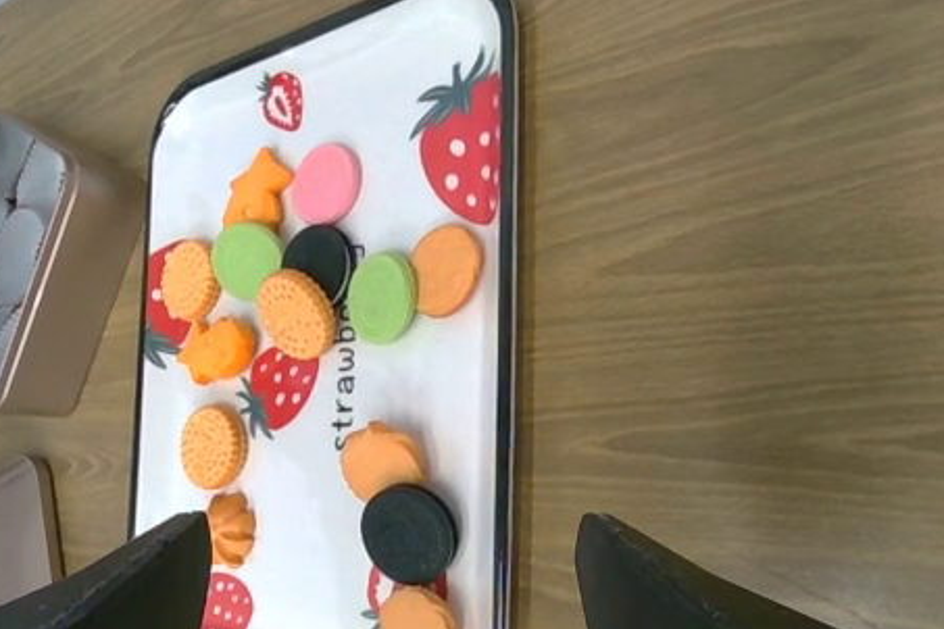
With respect to the tray at (365, 63), the fingertips show up on the right side of the frame.
The way the orange cookie at (294, 305) must go, vertically in the frame, to land at the black cookie at (411, 534) is down.
To avoid the orange cookie at (294, 305), the gripper should sidestep right.
The answer for where the orange cookie at (294, 305) is vertically in the image relative to the tray at (365, 63) is down.
In image coordinates, the gripper lies on the following side of the pink cookie at (328, 180): right.
